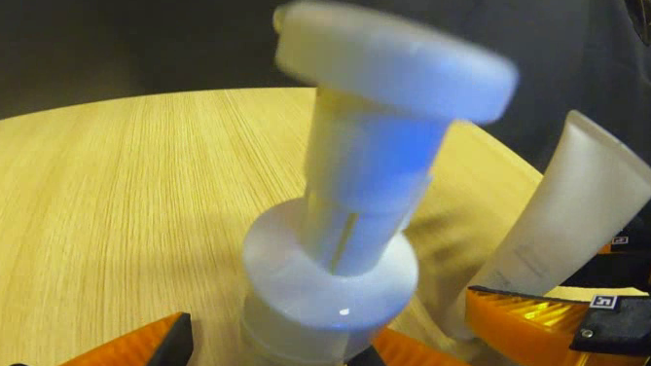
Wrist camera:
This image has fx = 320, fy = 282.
The camera sees the desk located at x=65, y=190 at a depth of 8.9 inches.
Of the spot at x=78, y=279 and the spot at x=59, y=221, the one farther from the camera is the spot at x=59, y=221.
The depth of the spot at x=151, y=229 is 8.7 inches.
